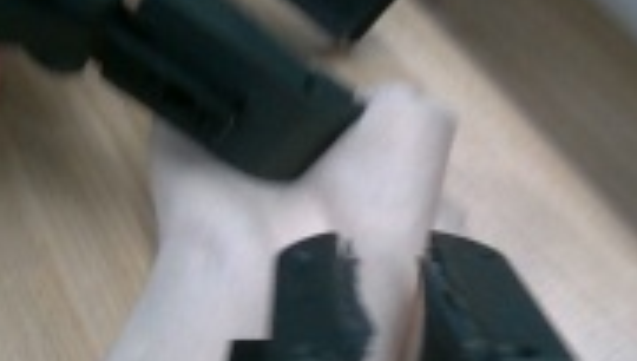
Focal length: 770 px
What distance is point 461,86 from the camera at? Around 7 inches
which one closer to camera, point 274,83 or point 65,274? Point 274,83
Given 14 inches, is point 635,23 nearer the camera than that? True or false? True
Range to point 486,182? Around 6 inches
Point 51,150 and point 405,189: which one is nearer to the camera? Point 405,189
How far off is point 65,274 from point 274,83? Around 3 inches
